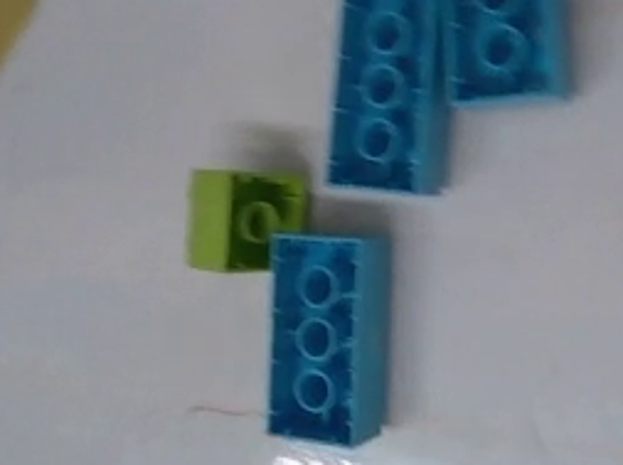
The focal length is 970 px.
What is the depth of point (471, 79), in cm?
28.2
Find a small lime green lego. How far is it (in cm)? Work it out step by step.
Pixel: (240, 210)
Edges: (191, 219), (307, 224)
Span in the image = sqrt((307 - 191)**2 + (224 - 219)**2) = 116 px
Actual span ~ 3.7 cm
Distance from the camera = focal length * actual span / span in the image = 970 * 3.7 / 116 = 30.9 cm
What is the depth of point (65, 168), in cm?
36.5
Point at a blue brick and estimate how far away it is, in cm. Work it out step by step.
Pixel: (328, 279)
Edges: (327, 441), (330, 237)
Span in the image = sqrt((330 - 327)**2 + (441 - 237)**2) = 204 px
Actual span ~ 6.3 cm
Distance from the camera = focal length * actual span / span in the image = 970 * 6.3 / 204 = 30.0 cm
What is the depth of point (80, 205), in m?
0.36
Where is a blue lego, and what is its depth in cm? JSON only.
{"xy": [508, 52], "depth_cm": 27.7}
